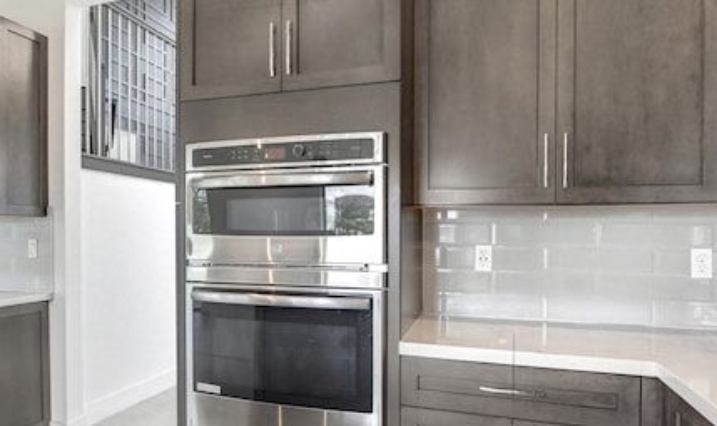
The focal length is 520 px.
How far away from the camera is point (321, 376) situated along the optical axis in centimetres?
184

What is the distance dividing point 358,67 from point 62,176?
210cm

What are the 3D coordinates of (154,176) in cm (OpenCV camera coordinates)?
(-156, -28, 395)

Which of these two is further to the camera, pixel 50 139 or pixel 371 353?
pixel 50 139

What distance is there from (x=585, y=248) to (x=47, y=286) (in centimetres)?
293

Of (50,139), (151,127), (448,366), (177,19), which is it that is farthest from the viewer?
(151,127)

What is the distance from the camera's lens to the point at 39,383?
300cm

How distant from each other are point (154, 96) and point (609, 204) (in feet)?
12.1

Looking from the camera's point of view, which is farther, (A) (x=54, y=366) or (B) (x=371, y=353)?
(A) (x=54, y=366)

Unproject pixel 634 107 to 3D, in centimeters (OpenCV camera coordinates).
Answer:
(94, -36, 180)

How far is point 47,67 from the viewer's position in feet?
9.96

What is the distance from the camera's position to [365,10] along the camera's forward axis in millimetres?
1864

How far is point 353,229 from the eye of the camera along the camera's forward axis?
181cm

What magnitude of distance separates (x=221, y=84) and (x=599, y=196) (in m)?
1.46

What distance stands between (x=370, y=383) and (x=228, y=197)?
854 mm

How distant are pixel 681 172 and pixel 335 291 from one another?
1.23 metres

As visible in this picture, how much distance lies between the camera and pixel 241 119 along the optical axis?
1.99m

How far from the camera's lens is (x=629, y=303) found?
208 cm

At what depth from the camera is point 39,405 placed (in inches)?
118

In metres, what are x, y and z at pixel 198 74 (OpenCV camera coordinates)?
(-0.64, -0.55, 2.07)

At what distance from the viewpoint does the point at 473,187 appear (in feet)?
6.34

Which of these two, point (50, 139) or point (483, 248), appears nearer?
point (483, 248)

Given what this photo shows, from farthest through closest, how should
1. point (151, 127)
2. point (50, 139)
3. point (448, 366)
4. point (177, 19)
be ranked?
point (151, 127), point (50, 139), point (177, 19), point (448, 366)
